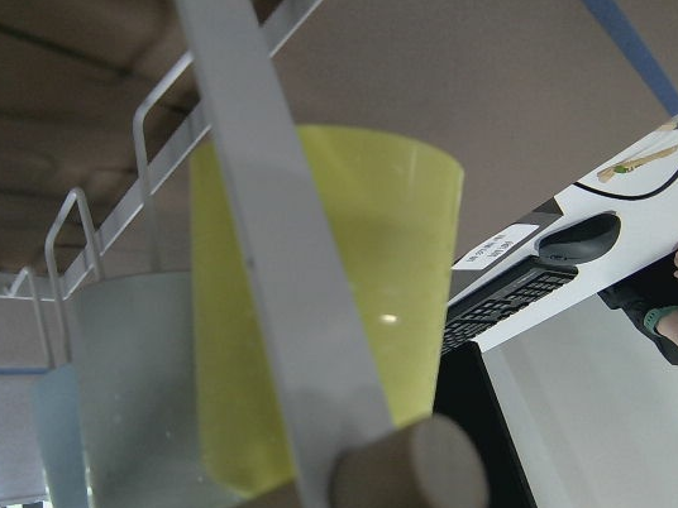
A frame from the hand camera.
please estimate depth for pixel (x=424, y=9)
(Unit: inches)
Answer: About 9.1 in
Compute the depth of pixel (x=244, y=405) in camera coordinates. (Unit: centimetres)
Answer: About 13.5 cm
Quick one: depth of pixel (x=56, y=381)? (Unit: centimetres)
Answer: About 22.8 cm
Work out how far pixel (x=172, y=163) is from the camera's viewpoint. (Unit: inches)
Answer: About 9.5 in
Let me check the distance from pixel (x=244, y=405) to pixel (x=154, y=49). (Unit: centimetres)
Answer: About 13.5 cm
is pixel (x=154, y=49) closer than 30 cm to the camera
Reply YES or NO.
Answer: YES
